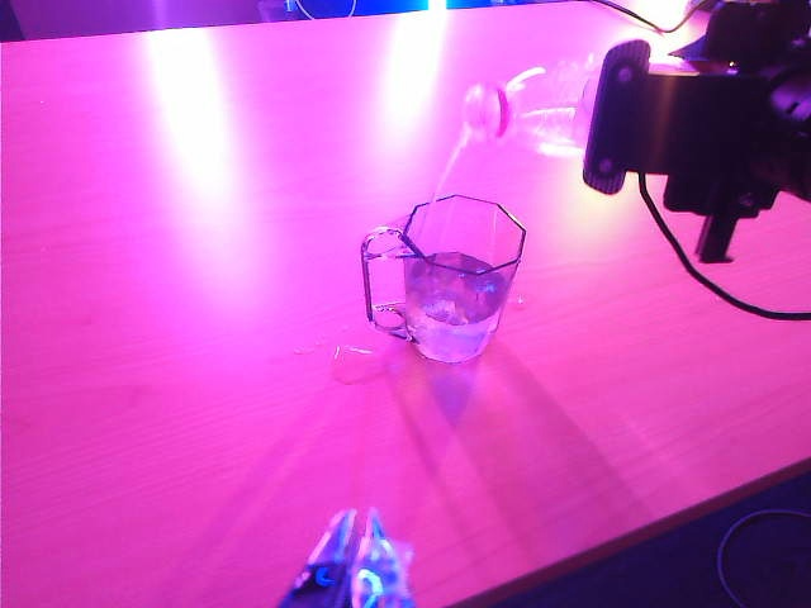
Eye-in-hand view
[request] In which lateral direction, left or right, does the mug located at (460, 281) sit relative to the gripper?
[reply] Right
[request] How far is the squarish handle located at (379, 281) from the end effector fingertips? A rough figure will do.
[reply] 16 inches
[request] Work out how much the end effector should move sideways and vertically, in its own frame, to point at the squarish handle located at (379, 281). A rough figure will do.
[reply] Left 1 inch / down 5 inches
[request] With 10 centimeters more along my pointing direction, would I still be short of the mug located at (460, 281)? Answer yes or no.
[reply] Yes
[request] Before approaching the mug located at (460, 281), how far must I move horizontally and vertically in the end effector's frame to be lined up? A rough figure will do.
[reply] Right 1 inch, then down 3 inches
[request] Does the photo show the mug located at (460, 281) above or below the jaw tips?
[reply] Above
